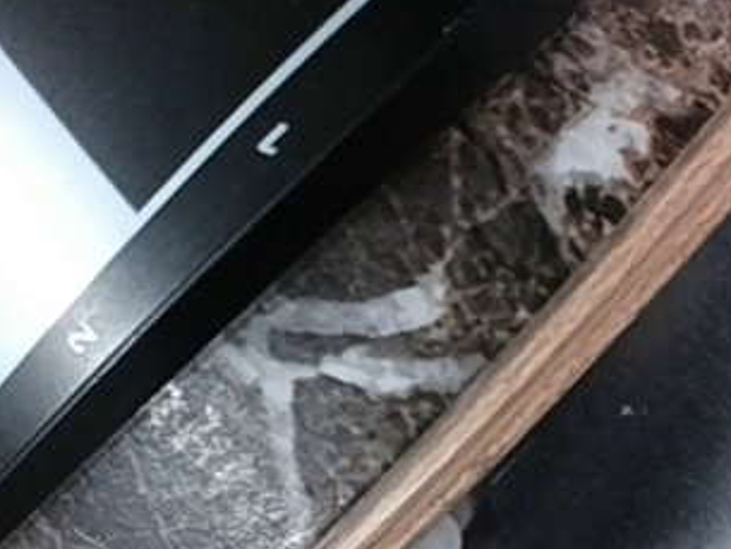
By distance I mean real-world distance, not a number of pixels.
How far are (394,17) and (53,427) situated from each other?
0.196 ft

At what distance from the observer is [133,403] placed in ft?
0.29

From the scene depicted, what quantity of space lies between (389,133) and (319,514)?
53mm

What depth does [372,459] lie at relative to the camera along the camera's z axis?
0.330ft

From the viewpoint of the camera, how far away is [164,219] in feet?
0.27

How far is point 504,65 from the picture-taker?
0.240 feet

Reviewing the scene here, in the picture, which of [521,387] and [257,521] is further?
[257,521]

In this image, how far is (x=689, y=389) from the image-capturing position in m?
0.09

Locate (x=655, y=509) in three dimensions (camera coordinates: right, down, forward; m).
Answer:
(0.035, 0.029, 0.093)

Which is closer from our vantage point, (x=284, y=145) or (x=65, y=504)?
(x=284, y=145)

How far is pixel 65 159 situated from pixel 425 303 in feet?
0.14

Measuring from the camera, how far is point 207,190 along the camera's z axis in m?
0.08

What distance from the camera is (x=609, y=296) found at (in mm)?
77

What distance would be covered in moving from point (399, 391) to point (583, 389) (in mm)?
22

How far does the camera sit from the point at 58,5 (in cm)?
7.9

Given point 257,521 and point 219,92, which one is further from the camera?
point 257,521

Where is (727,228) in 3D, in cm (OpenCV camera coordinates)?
(4.0, -0.5, 8.4)

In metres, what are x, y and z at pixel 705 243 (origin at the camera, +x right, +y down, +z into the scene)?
(0.037, -0.003, 0.085)

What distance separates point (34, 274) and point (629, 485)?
0.07 metres

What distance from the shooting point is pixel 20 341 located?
0.09m

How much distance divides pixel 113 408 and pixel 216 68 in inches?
1.56
